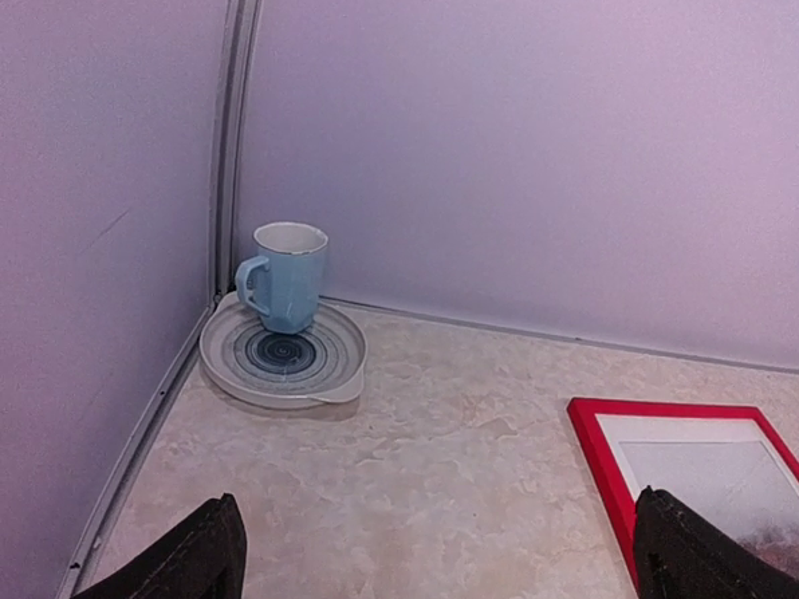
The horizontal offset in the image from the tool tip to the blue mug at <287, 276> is 15 cm to the left.
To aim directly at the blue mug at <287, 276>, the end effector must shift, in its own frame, down.
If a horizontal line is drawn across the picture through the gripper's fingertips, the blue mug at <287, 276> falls above it.
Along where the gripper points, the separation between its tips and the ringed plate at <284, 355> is 35 cm.
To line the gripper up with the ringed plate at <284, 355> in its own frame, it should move 16 cm to the left and 19 cm down.
